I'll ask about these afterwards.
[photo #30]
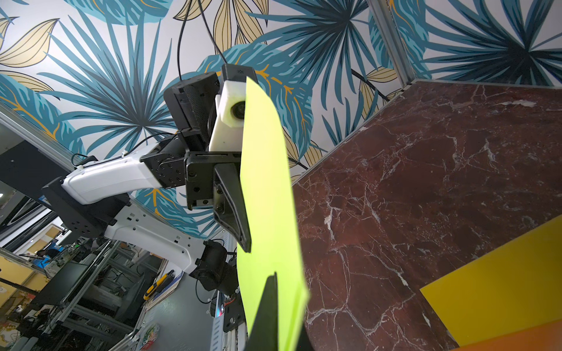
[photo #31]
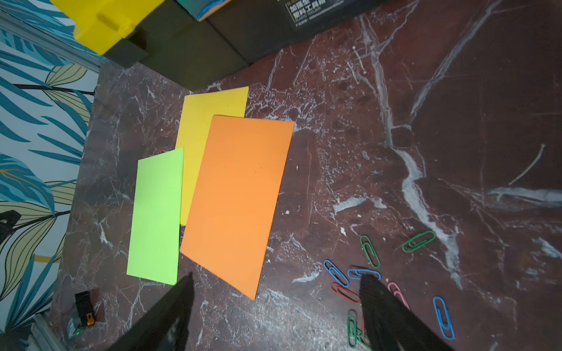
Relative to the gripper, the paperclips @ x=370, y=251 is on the right.
